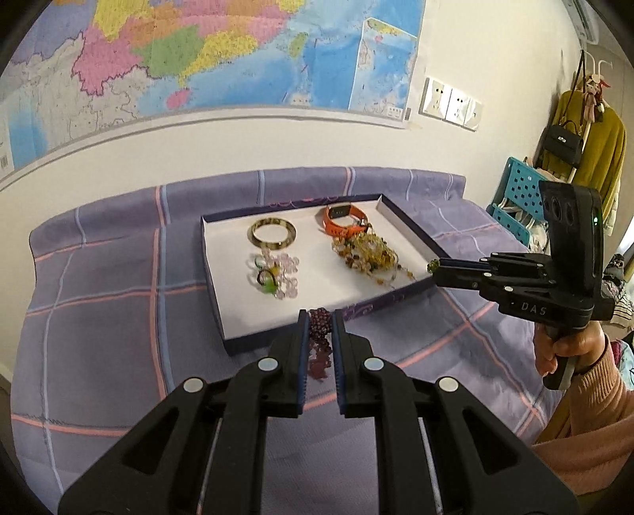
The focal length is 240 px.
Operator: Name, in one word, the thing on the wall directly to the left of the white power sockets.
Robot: Map
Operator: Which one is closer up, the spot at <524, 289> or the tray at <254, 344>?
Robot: the spot at <524, 289>
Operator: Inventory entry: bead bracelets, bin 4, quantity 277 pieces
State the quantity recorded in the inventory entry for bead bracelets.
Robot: 277 pieces
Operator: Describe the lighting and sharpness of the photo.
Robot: The scene is brightly and evenly lit, and most of it is in clear focus.
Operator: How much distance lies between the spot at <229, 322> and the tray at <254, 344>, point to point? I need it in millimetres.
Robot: 39 mm
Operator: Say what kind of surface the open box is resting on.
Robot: A purple plaid cloth
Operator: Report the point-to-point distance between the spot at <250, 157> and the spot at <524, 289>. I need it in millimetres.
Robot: 395 mm
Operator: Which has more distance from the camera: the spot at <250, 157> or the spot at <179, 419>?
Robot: the spot at <250, 157>
